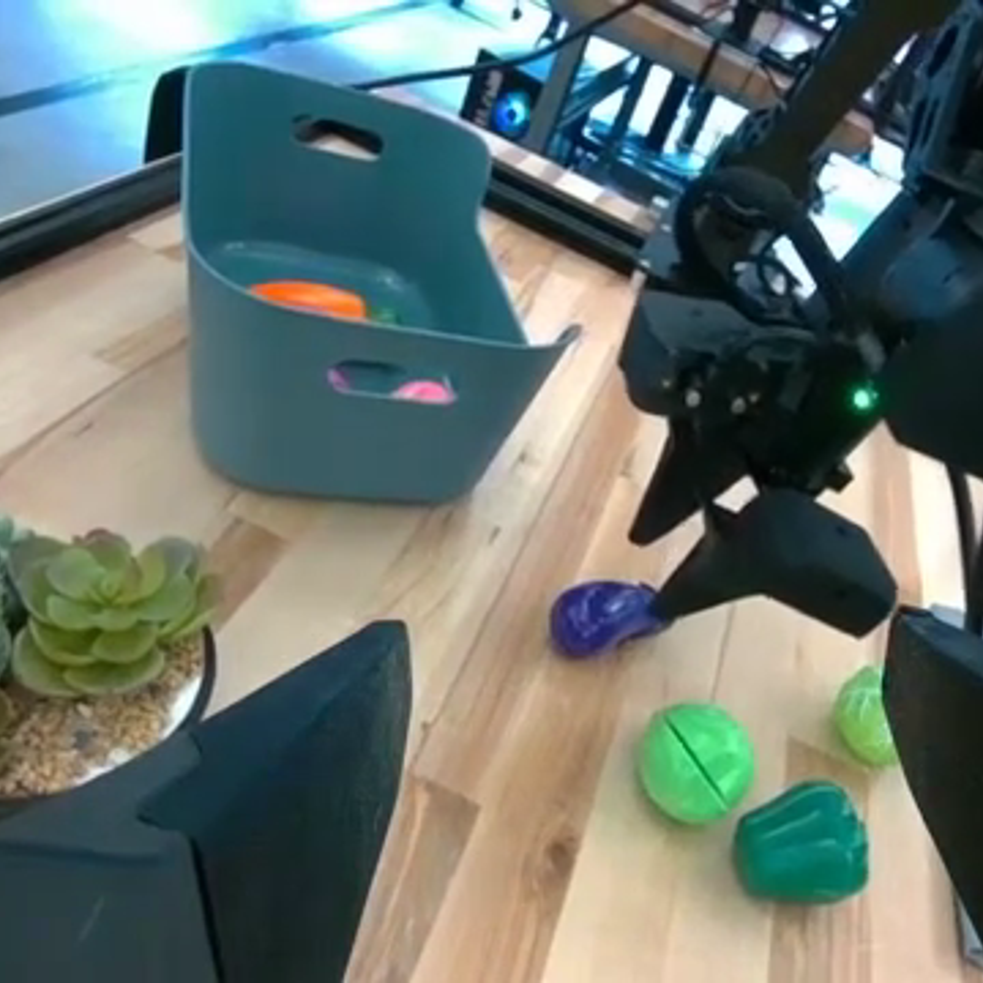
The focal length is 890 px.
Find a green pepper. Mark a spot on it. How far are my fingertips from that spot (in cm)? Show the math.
Where the fingertips would meet: at (642, 655), depth ≈ 11.0 cm
Green pepper: at (804, 831), depth ≈ 36.6 cm
Ahead = object depth − fingertip depth = 36.6 − 11.0 = 25.6 cm
Right of the fingertips ≈ 9.1 cm
Down from the fingertips ≈ 11.8 cm
Straight-line distance = √(ahead² + right² + down²) = √(25.6² + 9.1² + 11.8²) = 29.6 cm
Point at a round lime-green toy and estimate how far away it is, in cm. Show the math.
Position in the image: (694, 752)
Opposite edges: (694, 703), (694, 823)
Apparent span = 823 − 703 = 120 px
Actual span ≈ 4.9 cm
Depth = focal length × actual span ÷ apparent span = 890 × 4.9 ÷ 120 = 36.3 cm
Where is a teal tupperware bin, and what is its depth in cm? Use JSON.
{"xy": [298, 214], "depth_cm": 59.4}
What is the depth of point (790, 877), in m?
0.362
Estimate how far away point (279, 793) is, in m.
0.070
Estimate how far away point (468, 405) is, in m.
0.423
